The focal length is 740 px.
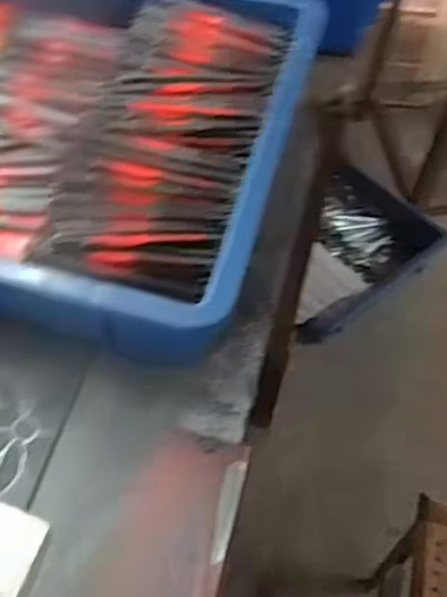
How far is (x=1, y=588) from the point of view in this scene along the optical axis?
0.370 m

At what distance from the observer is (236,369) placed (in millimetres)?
443

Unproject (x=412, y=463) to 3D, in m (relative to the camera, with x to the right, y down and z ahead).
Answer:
(0.255, 0.227, 1.117)

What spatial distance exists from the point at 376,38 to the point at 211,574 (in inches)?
43.62

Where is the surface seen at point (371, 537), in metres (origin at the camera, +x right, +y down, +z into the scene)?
(0.196, 0.327, 1.107)

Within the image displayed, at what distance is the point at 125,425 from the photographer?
422mm

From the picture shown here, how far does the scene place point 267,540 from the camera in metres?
0.940

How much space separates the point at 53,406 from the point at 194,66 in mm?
245

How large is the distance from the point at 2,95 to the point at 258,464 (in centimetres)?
60.3

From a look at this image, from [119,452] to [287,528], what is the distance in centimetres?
58.4

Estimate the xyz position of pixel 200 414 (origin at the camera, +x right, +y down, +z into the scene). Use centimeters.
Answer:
(-1.5, 6.5, 42.8)

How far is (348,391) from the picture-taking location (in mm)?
1157

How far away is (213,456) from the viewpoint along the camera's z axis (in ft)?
1.361

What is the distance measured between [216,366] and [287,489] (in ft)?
1.833

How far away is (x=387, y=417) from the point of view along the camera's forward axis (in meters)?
1.143

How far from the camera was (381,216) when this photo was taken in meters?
1.260

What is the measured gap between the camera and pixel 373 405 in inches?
45.25

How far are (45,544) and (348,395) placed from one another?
0.818 metres
